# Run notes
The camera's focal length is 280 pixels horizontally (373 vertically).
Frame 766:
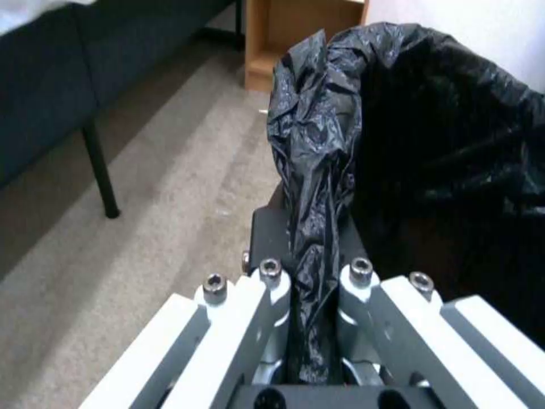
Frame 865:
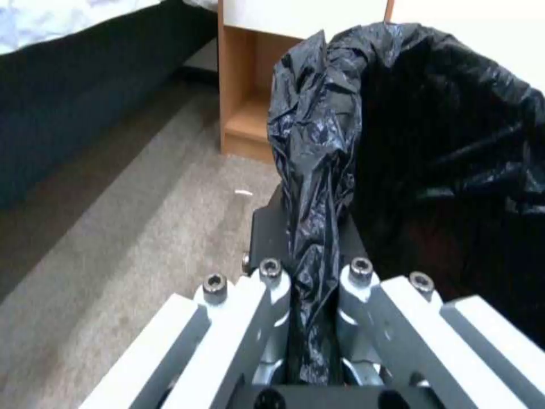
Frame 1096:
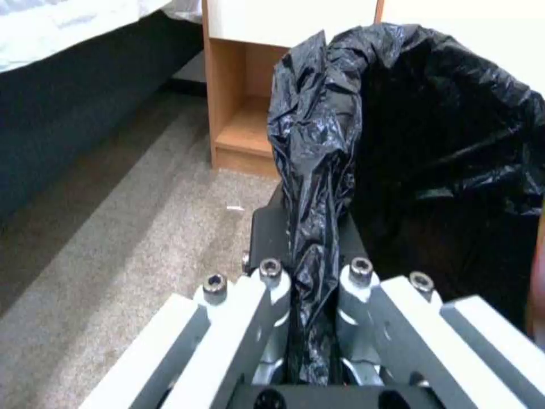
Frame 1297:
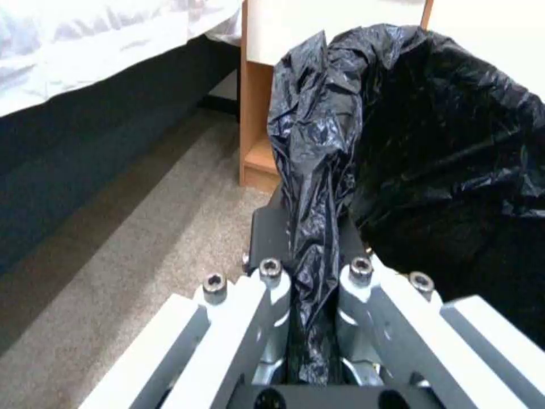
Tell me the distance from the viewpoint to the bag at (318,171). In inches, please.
4.0 inches
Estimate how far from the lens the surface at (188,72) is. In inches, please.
24.6 inches
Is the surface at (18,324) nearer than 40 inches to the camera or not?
yes
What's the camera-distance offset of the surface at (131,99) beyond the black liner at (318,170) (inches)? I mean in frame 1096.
18.8 inches
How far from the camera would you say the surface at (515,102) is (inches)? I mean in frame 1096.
6.1 inches
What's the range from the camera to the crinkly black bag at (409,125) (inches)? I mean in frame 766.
6.8 inches
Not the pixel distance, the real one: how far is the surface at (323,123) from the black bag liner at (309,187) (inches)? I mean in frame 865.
0.9 inches
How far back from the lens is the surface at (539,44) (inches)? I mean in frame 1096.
32.2 inches
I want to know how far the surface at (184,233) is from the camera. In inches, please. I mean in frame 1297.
26.7 inches
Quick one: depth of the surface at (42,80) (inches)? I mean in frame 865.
14.6 inches
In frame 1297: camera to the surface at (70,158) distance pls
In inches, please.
15.0 inches
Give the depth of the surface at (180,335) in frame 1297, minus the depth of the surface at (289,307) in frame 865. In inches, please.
-0.8 inches
